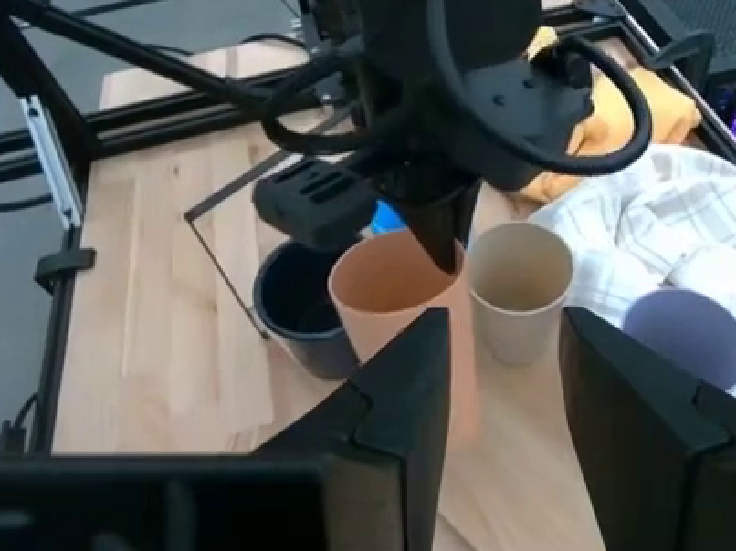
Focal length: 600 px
If the upright beige cup at pixel (521, 283) were turned to face toward the lavender cup at pixel (685, 340), which way would it face in the image, left or right? right
After an up-down flip of the picture, where would the lavender cup at pixel (685, 340) sit relative to the upright beige cup at pixel (521, 283): left or right? right
